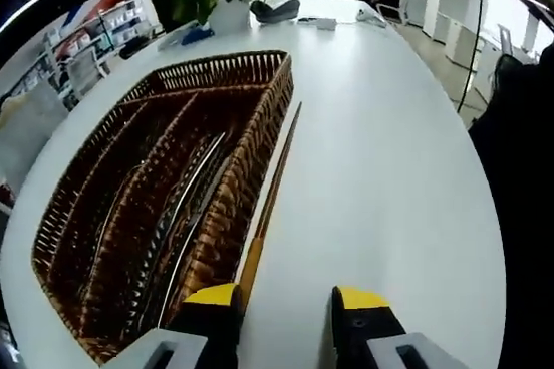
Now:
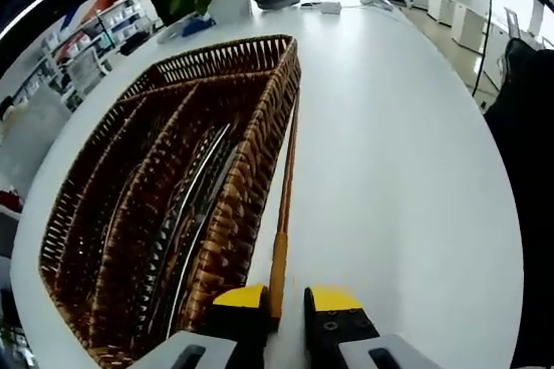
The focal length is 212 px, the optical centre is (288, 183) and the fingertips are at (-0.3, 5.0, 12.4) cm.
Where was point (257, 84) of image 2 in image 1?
[252, 96]
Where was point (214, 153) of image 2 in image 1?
[209, 159]
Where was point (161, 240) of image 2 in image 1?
[155, 238]
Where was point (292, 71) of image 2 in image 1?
[285, 86]
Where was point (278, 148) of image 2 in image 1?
[269, 157]
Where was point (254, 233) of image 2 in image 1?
[244, 234]
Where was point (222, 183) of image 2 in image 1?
[217, 185]
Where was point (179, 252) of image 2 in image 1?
[172, 250]
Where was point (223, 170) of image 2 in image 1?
[217, 176]
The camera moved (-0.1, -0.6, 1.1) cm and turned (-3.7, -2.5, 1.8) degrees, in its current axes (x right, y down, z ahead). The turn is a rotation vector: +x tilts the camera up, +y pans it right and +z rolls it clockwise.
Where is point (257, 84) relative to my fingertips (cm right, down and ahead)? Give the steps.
In image 1: (252, 96)
Lens distortion: small
Corrected for the turn = (252, 96) rotated by (3.7, 2.5, -1.8) degrees = (258, 81)
Parallax in y = 81 - 84 = -3 px, too small to triangulate
Depth: about 17.0 cm
Right of the camera: about -2.8 cm
Down from the camera: about -8.6 cm
Offset = (right, down, depth) - fingertips = (-2.8, -8.6, 17.0) - (-0.3, 5.0, 12.4) = (-2.5, -13.6, 4.6) cm
Would closing now pinch that exact spot? no
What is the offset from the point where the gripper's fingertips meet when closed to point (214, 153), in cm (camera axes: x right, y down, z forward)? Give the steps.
In image 1: (209, 159)
Lens distortion: small
Corrected for the turn = (209, 159) rotated by (3.7, 2.5, -1.8) degrees = (218, 148)
Parallax in y = 148 - 153 = -5 px, too small to triangulate
Depth: about 17.7 cm
Right of the camera: about -6.6 cm
Down from the camera: about -2.6 cm
Offset = (right, down, depth) - fingertips = (-6.6, -2.6, 17.7) - (-0.3, 5.0, 12.4) = (-6.3, -7.6, 5.3) cm
Would closing now pinch that exact spot? no
